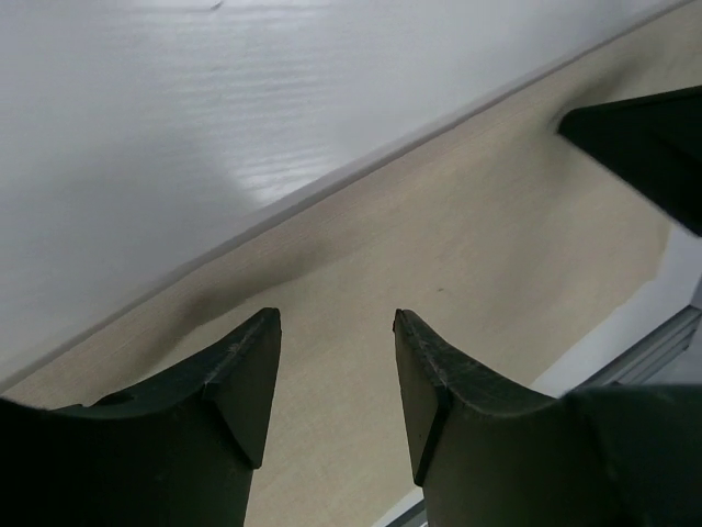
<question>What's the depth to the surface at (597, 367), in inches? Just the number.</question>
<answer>17.2</answer>
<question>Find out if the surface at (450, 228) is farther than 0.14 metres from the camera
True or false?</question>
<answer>True.</answer>
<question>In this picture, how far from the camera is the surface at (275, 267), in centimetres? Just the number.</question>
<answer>16.7</answer>
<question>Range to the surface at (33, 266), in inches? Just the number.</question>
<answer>4.9</answer>
